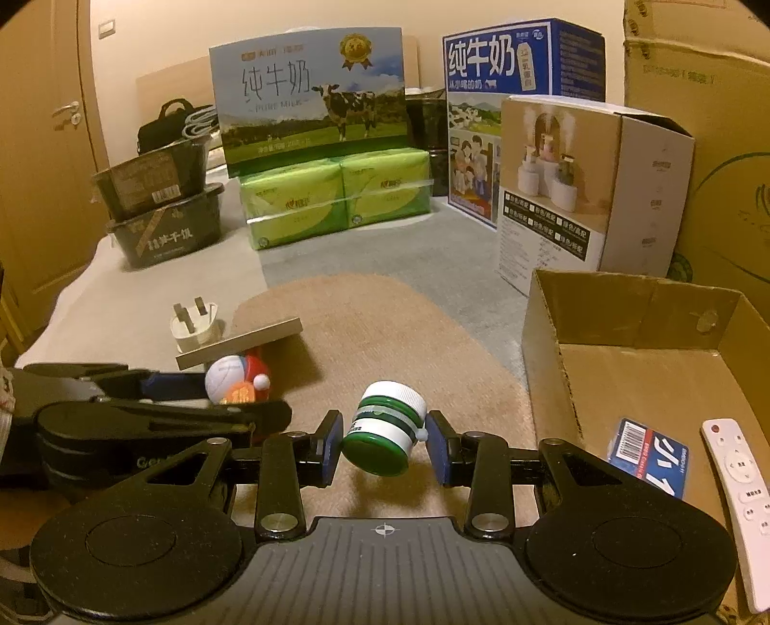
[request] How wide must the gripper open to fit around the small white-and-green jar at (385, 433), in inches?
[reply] 1.0in
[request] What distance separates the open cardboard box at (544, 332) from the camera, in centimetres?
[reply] 18.5cm
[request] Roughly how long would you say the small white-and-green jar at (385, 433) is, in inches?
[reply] 1.5in
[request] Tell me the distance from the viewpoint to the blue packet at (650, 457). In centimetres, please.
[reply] 13.5cm
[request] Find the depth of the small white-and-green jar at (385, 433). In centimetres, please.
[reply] 12.5cm
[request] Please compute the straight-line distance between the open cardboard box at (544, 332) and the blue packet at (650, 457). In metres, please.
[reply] 0.091m
